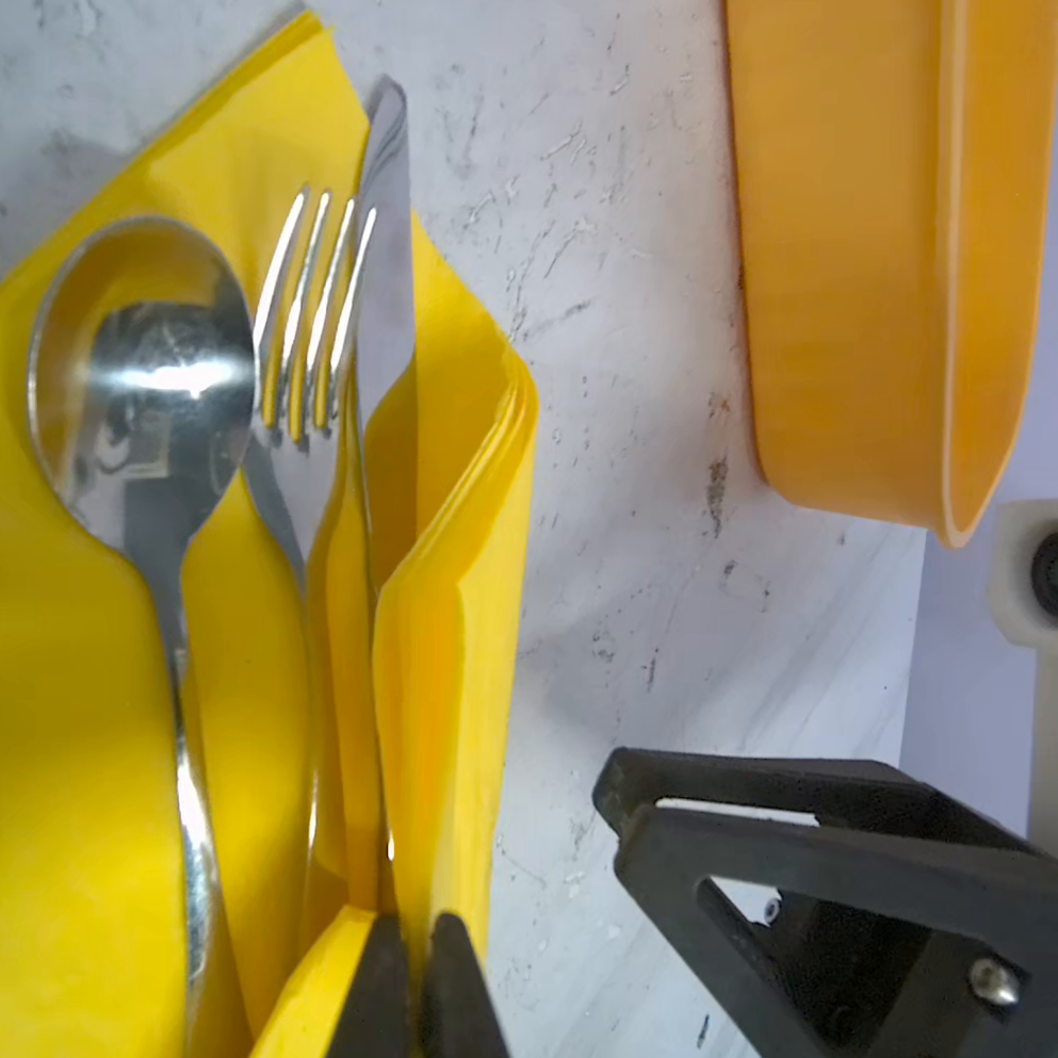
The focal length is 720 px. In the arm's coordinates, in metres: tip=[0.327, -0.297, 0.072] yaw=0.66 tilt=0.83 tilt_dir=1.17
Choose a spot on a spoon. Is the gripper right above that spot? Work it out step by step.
Spoon: at (143, 361)
Where the gripper would land: (221, 825)
Gap right in the picture ~ -0.017 m
Gap up in the picture ~ 0.074 m
Picture right, in the arm's axes = (cos(yaw), sin(yaw)) = (cos(0.66), sin(0.66)) = (0.790, 0.613)
Picture up, in the arm's axes = (-sin(yaw), cos(yaw)) = (-0.613, 0.790)
Move = gap right * picture right + gap up * picture up = -0.017 * (0.790, 0.613) + 0.074 * (-0.613, 0.790) = (-0.059, 0.048) m
New position = tip + move = (0.327, -0.297) + (-0.059, 0.048) = (0.268, -0.249) m
Length of the move = sqrt((-0.059)**2 + 0.048**2) = 0.076 m
Lined up (within 0.02 m)? 0.076 >= 0.02, so no
